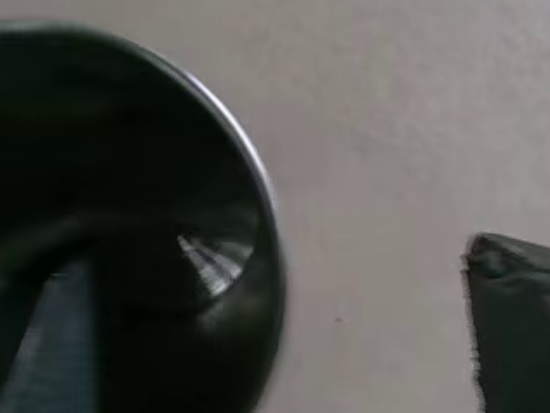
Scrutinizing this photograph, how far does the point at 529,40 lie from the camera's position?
187mm

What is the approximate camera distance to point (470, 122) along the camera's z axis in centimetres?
18.5

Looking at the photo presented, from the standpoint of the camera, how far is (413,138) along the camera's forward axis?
0.184 metres

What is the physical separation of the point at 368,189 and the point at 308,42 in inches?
1.68

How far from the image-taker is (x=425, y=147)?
0.184 meters

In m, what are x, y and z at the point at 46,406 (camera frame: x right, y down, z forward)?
(-0.024, 0.021, 0.071)

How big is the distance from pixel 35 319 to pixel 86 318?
13 millimetres

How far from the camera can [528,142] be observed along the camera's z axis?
184mm

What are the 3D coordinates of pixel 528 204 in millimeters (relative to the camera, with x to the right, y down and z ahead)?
(63, -1, 182)

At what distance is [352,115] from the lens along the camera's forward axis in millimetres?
185

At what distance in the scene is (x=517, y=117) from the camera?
0.185 meters

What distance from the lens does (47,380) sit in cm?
7.1

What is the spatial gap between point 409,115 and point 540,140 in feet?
0.110

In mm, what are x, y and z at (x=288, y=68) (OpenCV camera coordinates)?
(3, -37, 187)

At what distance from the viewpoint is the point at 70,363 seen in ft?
0.259
